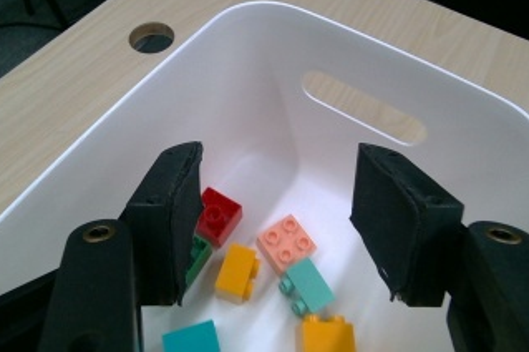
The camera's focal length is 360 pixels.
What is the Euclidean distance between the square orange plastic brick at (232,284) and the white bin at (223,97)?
They're about 121 millimeters apart.
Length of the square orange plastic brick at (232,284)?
Maybe 35 millimeters.
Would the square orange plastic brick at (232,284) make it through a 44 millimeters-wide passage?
Yes.
